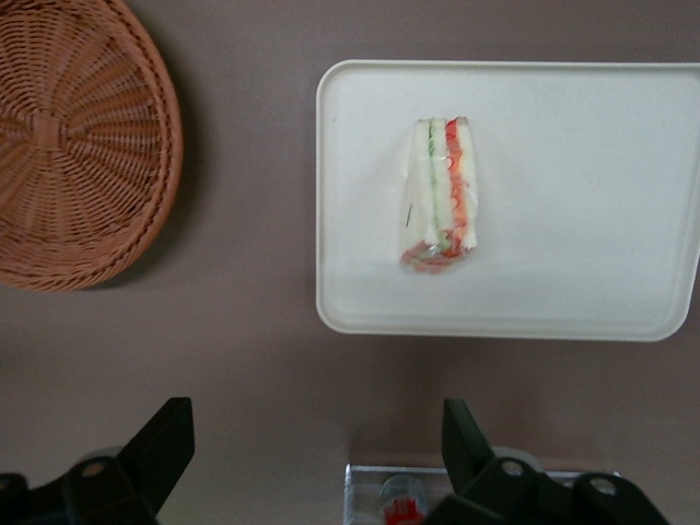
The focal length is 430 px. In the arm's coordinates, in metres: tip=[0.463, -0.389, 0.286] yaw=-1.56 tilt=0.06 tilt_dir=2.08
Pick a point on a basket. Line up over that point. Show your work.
Basket: pixel (91, 128)
Where the gripper would land: (353, 266)
Gap right in the picture: about -0.250 m
Gap up in the picture: about 0.139 m
Picture right, in the arm's axes = (cos(yaw), sin(yaw)) = (cos(-1.56), sin(-1.56)) = (0.011, -1.000)
Picture up, in the arm's axes = (-sin(yaw), cos(yaw)) = (1.000, 0.011)
Move = gap right * picture right + gap up * picture up = -0.250 * (0.011, -1.000) + 0.139 * (1.000, 0.011) = (0.136, 0.252) m
New position = tip + move = (0.463, -0.389) + (0.136, 0.252) = (0.599, -0.137) m
Distance to move = sqrt(0.136^2 + 0.252^2) = 0.286 m
Lined up before moving (within 0.02 m)? 0.286 >= 0.02, so no
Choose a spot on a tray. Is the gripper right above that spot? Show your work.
Tray: pixel (586, 252)
Where the gripper would land: (353, 266)
Gap right in the picture: about 0.237 m
Gap up in the picture: about 0.015 m
Picture right, in the arm's axes = (cos(yaw), sin(yaw)) = (cos(-1.56), sin(-1.56)) = (0.011, -1.000)
Picture up, in the arm's axes = (-sin(yaw), cos(yaw)) = (1.000, 0.011)
Move = gap right * picture right + gap up * picture up = 0.237 * (0.011, -1.000) + 0.015 * (1.000, 0.011) = (0.018, -0.237) m
New position = tip + move = (0.463, -0.389) + (0.018, -0.237) = (0.481, -0.626) m
Distance to move = sqrt(0.018^2 + (-0.237)^2) = 0.238 m
Lined up (within 0.02 m)? 0.238 >= 0.02, so no
